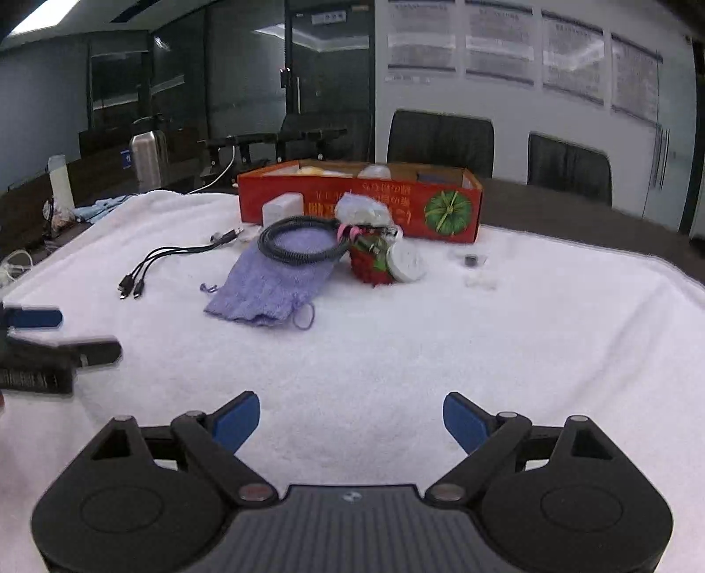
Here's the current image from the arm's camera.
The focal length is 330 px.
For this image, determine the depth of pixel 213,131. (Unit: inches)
124.5 in
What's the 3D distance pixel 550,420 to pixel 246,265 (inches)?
11.0 in
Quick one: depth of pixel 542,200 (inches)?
26.3 in
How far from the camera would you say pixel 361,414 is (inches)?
7.2 in
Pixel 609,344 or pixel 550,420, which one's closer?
Pixel 550,420
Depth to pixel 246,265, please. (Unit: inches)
11.6 in
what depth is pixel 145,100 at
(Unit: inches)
114.7 in
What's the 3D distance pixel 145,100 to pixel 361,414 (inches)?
190.0 in
